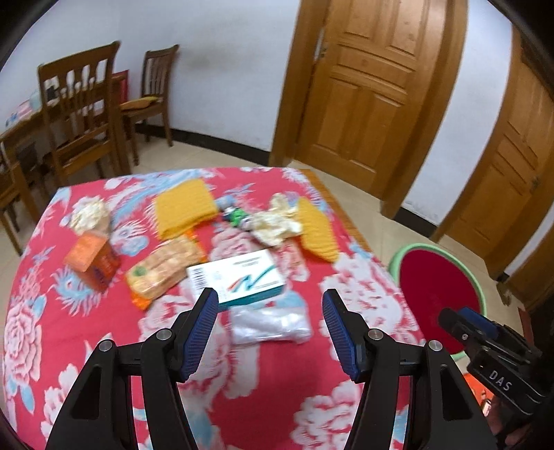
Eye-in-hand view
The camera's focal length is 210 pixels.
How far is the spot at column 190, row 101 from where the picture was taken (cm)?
about 138.3 cm

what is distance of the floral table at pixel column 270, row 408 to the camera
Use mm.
about 139 mm

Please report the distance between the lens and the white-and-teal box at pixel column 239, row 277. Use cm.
about 20.7 cm

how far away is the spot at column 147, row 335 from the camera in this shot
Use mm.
about 163 mm

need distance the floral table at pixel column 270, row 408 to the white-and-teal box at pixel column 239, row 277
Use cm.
about 13.0 cm

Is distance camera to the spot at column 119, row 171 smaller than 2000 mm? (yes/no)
yes

